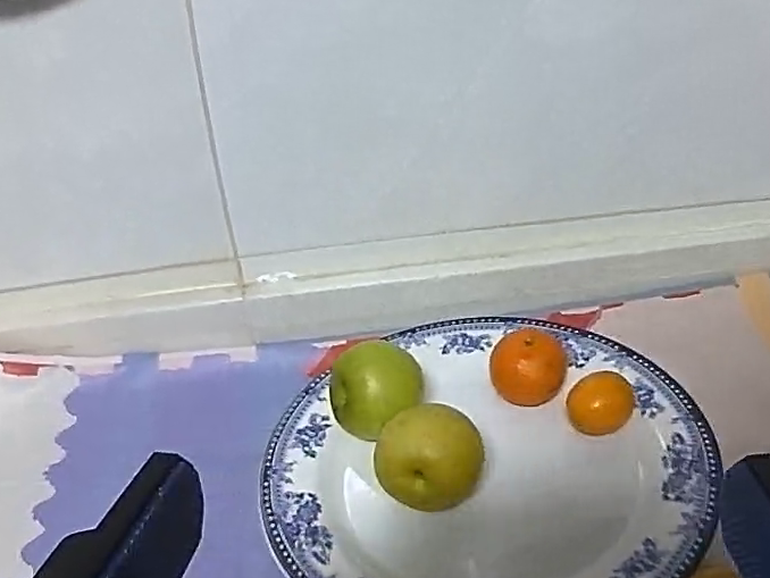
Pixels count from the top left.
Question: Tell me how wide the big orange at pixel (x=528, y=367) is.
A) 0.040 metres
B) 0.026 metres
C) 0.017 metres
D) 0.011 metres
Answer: A

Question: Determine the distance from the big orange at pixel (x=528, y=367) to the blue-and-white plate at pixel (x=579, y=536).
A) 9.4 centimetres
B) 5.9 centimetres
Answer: A

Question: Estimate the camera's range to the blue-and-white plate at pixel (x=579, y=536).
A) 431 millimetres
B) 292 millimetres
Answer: B

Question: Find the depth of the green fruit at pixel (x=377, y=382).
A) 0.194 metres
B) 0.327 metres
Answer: B

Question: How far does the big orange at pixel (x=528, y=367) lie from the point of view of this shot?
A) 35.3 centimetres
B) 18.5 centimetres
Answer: A

